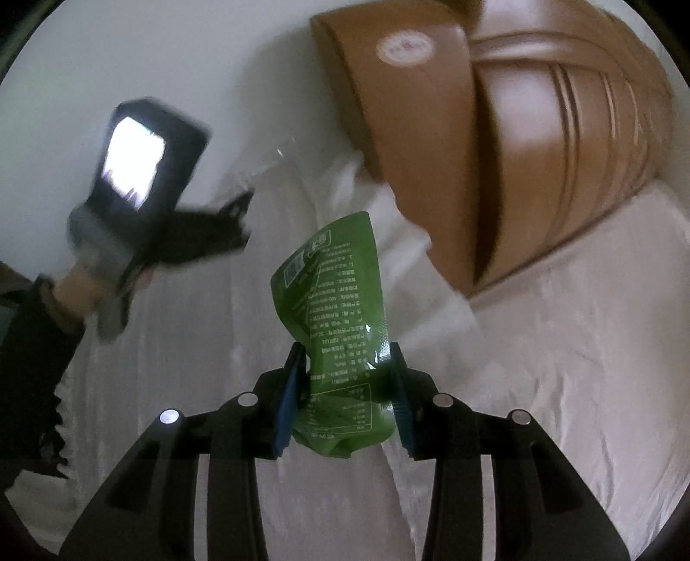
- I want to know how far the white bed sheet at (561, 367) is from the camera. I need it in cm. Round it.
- 37 cm.
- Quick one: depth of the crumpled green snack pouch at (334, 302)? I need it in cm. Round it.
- 11 cm.
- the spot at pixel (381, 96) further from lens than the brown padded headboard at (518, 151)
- No.
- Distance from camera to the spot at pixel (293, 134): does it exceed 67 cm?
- No.
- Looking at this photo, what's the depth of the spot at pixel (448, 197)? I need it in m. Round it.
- 0.29 m.
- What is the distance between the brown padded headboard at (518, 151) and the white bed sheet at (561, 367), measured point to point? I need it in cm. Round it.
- 41 cm.
